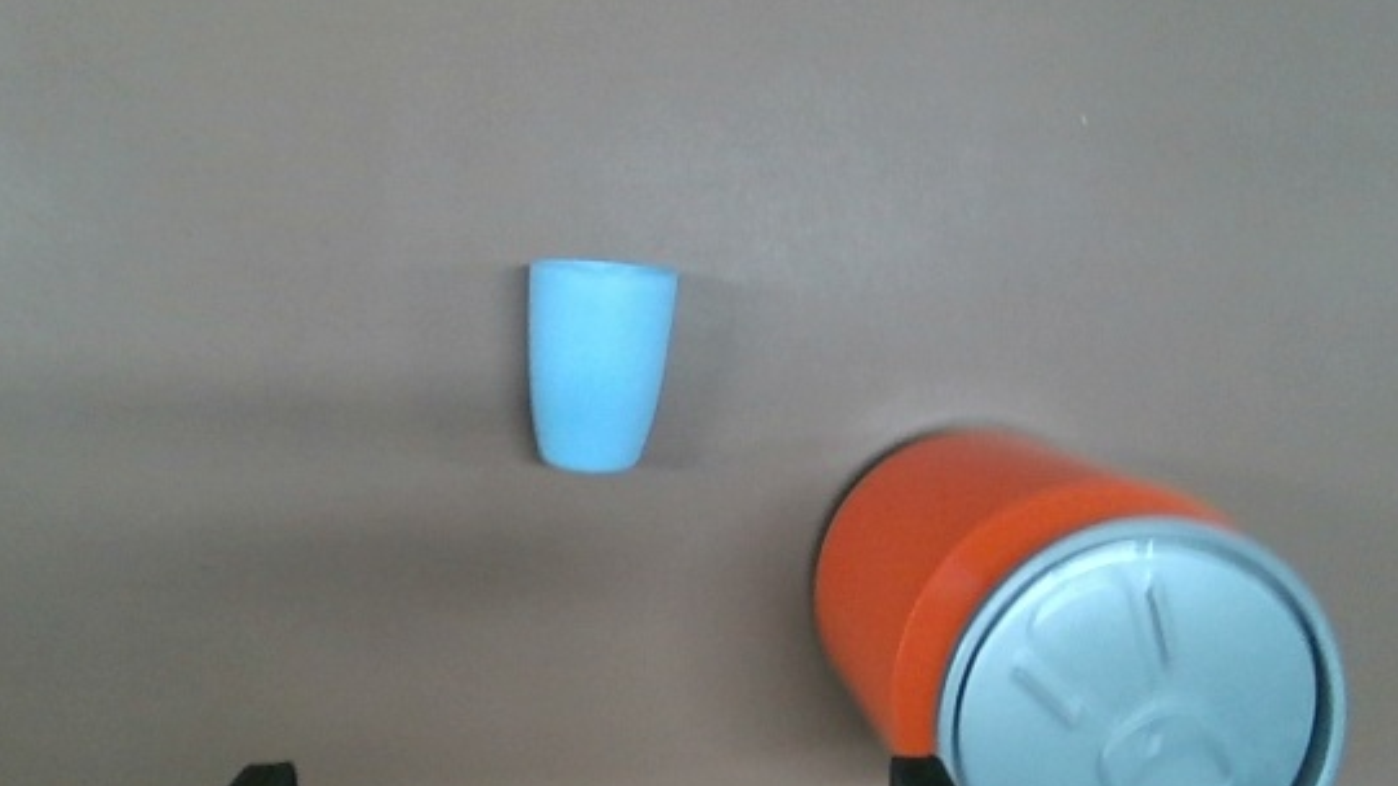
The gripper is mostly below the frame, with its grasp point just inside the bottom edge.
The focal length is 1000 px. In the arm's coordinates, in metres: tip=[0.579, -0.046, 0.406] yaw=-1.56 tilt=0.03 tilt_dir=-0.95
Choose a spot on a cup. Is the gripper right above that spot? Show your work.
Cup: at (598, 365)
Spot straight below the gripper: (619, 454)
Offset right in the image ≈ -0.010 m
Offset up in the image ≈ 0.047 m
Image right, in the arm's axes = (cos(yaw), sin(yaw)) = (cos(-1.56), sin(-1.56)) = (0.011, -1.000)
Image up, in the arm's axes = (-sin(yaw), cos(yaw)) = (1.000, 0.011)
Move = offset right × image right + offset up × image up = -0.010 × (0.011, -1.000) + 0.047 × (1.000, 0.011) = (0.047, 0.011) m
Goal = tip + move = (0.579, -0.046) + (0.047, 0.011) = (0.626, -0.035) m
Distance to move = √(0.047² + 0.011²) = 0.048 m
Lined up (within 0.02 m)? 0.048 ≥ 0.02, so no
